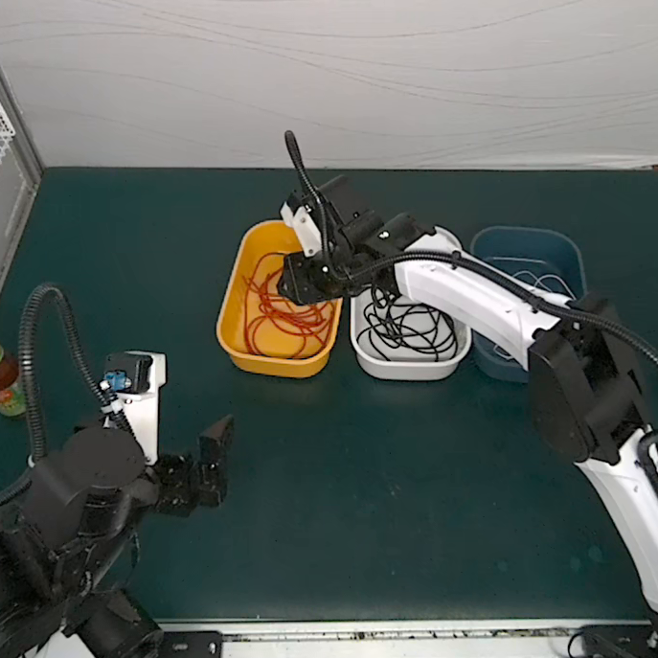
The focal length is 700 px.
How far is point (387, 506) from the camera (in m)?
0.870
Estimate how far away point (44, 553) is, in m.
0.477
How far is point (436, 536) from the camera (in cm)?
84.7
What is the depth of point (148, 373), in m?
0.594
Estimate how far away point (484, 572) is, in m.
0.817
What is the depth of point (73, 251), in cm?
112.1
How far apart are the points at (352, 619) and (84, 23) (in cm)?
88.0
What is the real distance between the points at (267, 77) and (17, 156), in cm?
46.2
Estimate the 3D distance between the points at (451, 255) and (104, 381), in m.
0.333
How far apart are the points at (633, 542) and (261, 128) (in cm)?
82.5
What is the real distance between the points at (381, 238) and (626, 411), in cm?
28.8
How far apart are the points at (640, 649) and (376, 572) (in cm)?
29.4
